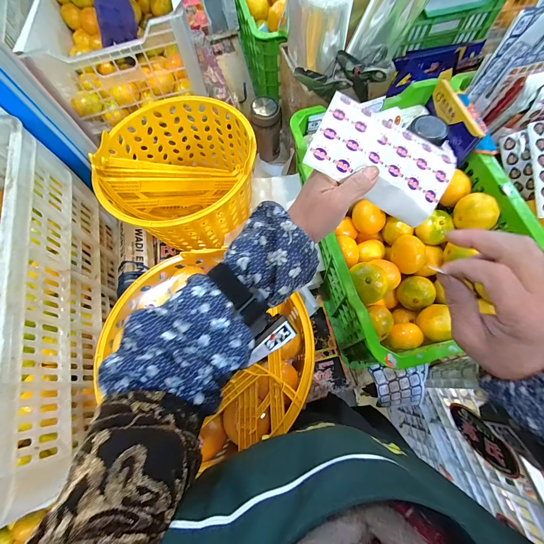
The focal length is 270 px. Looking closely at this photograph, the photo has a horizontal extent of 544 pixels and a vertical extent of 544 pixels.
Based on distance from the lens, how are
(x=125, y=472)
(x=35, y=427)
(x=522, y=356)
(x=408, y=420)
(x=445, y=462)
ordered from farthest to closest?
1. (x=408, y=420)
2. (x=445, y=462)
3. (x=35, y=427)
4. (x=522, y=356)
5. (x=125, y=472)

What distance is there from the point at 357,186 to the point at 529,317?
16.1 centimetres

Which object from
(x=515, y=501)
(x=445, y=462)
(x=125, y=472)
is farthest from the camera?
(x=445, y=462)

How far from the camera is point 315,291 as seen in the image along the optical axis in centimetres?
63.8

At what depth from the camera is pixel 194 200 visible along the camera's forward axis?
0.675 metres

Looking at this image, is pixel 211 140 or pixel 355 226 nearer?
pixel 355 226

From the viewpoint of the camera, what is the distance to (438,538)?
16.0 cm

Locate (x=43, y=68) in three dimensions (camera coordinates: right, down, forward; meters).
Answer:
(-0.487, -0.433, 0.582)

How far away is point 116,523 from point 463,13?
108.1 centimetres

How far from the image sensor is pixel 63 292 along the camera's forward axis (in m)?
0.475

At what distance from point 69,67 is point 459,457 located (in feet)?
3.959

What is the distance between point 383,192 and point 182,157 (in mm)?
629

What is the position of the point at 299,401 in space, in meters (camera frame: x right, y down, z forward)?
(0.036, 0.175, 0.369)

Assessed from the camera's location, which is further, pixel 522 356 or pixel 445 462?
pixel 445 462

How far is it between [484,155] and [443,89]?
0.148 metres

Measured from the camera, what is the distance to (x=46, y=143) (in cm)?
54.3

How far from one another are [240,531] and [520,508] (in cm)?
51.5

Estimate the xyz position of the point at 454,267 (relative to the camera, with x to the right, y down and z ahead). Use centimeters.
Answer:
(14.2, -0.3, 21.4)

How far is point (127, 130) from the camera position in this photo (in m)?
0.619

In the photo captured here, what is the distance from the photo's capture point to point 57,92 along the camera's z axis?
0.624 metres

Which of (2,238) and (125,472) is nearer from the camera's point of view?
(125,472)

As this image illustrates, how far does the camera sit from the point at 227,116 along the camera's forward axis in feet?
2.034

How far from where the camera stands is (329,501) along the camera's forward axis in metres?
0.144
